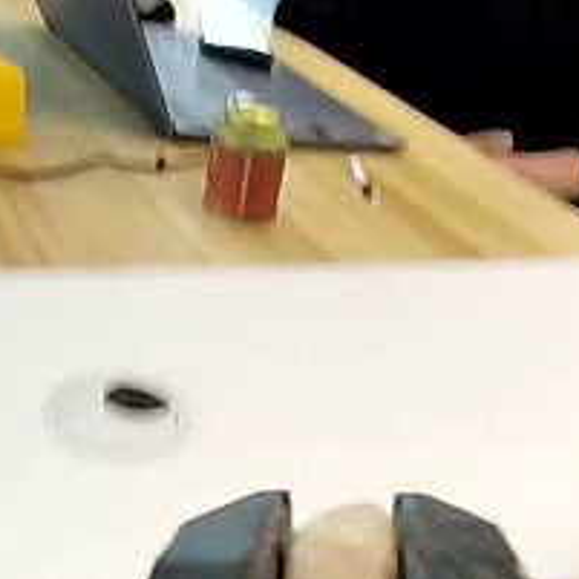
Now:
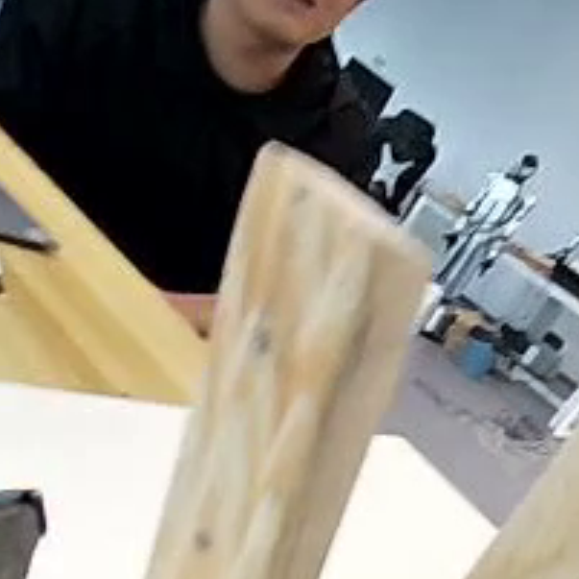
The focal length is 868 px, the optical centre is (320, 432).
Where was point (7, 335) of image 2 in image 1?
[386, 230]
